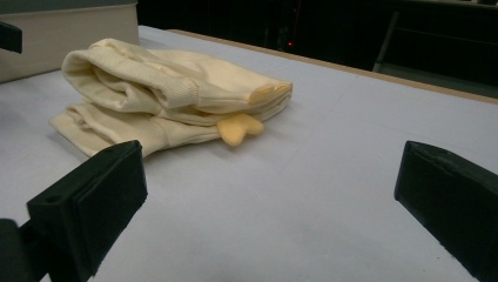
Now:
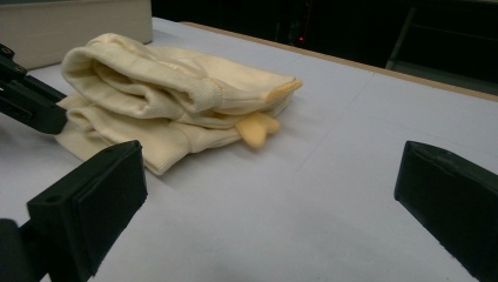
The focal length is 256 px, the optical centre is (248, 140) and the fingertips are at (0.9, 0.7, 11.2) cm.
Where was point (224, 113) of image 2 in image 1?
[204, 111]
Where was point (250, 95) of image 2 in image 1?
[230, 95]
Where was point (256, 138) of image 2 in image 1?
[233, 136]
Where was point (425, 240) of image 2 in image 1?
[414, 238]
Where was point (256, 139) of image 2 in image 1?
[233, 137]
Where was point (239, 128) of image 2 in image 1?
[218, 126]
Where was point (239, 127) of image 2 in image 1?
[219, 125]
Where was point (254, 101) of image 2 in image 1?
[234, 101]
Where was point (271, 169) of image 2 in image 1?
[254, 169]
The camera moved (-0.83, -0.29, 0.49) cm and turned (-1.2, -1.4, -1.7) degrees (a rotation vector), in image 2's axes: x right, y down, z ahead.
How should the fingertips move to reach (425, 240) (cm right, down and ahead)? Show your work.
In image 1: (414, 238)
Lens distortion: small
Corrected for the turn = (414, 238) rotated by (1.2, 1.4, 1.7) degrees = (419, 238)
Disparity in x = 419 − 425 = -6 px, too small to triangulate
Depth by eye ≈ 15.5 cm
Right of the camera = (x − centre x) × depth / focal length = (425 − 248) × 15.5 / 256 = 10.7 cm
Down from the camera = (y − centre y) × depth / focal length = (240 − 140) × 15.5 / 256 = 6.1 cm
Offset = (right, down, depth) − fingertips = (10.7, 6.1, 15.5) − (0.9, 0.7, 11.2) = (9.8, 5.4, 4.3) cm
Would closing now pinch that exact spot? no
